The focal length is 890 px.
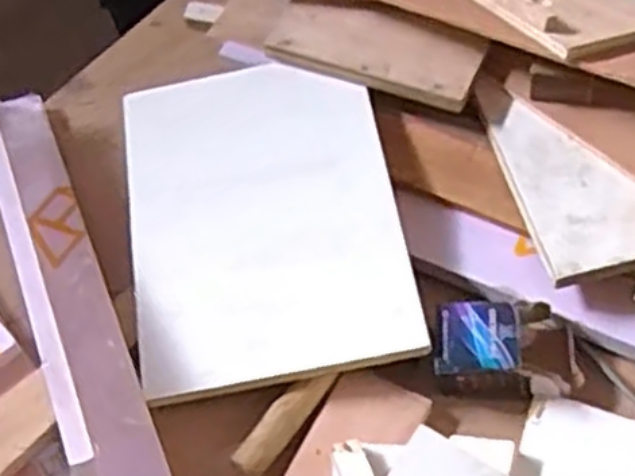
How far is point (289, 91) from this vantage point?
3.028 ft

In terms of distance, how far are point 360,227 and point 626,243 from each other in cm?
23.6

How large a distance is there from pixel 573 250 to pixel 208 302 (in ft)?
1.084

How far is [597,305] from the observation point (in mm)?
826

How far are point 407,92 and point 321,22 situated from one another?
0.126 m

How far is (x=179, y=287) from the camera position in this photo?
823 mm

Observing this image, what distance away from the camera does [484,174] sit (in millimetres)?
903

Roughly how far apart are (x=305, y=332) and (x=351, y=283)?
0.062 meters

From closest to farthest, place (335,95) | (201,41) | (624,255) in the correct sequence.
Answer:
(624,255) < (335,95) < (201,41)

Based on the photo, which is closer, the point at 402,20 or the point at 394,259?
the point at 394,259

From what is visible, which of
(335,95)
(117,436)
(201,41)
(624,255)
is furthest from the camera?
(201,41)

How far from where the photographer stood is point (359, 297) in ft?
2.591

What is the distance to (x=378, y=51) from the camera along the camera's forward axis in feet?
3.101

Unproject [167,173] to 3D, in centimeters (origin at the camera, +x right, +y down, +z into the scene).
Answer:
(-14.9, -6.3, 88.9)

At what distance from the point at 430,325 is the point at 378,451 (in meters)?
0.134

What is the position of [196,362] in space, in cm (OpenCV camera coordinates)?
(-10.6, 10.9, 77.4)

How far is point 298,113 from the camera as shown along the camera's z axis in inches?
35.61

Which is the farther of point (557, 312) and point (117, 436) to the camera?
point (557, 312)

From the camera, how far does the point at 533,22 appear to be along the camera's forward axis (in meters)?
0.877

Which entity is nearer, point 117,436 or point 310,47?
point 117,436

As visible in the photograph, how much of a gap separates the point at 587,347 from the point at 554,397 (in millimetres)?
79

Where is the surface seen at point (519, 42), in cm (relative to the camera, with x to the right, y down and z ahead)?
(19.4, -18.7, 88.9)

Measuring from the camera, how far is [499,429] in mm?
779
